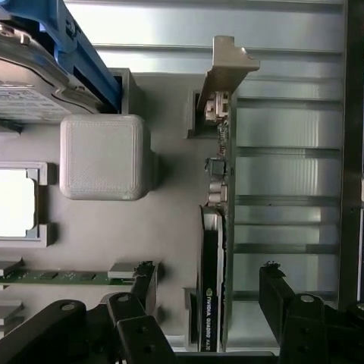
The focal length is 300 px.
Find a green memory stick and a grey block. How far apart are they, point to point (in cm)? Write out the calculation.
Green memory stick: pixel (55, 276), depth: about 22.3 cm
Grey block: pixel (104, 155), depth: about 9.7 cm
Gap in the image plane: about 10.8 cm
Depth gap = 22.3 - 9.7 = 12.6 cm
Straight-line distance = sqrt(gap in the image plane^2 + depth gap^2) = sqrt(10.8^2 + 12.6^2) = 16.6 cm
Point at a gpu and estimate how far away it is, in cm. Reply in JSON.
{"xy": [215, 258], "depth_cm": 16.3}
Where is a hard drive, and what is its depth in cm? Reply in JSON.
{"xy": [3, 72], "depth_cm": 11.7}
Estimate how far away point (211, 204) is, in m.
0.174
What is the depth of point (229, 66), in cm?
11.8
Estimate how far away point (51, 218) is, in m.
0.236
